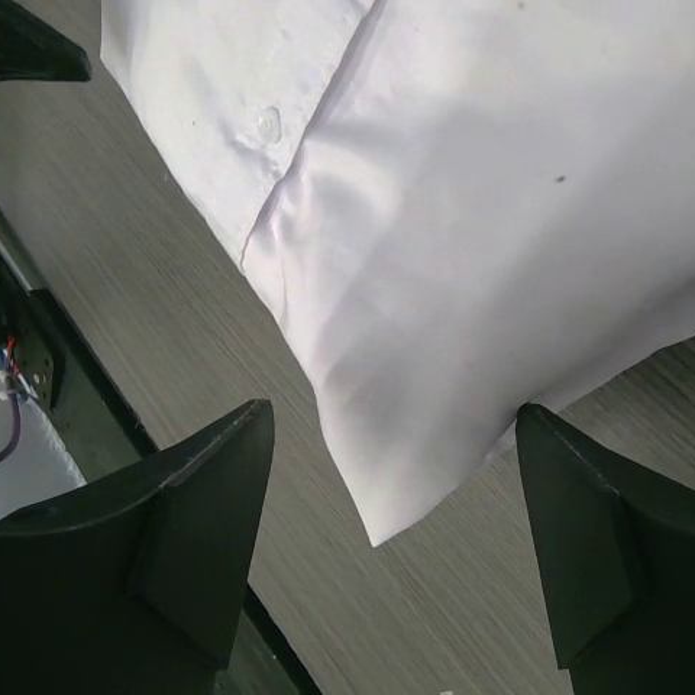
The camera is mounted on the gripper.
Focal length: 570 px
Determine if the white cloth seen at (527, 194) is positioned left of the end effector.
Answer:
Nope.
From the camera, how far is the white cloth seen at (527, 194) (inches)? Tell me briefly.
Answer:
Maybe 5.3 inches.
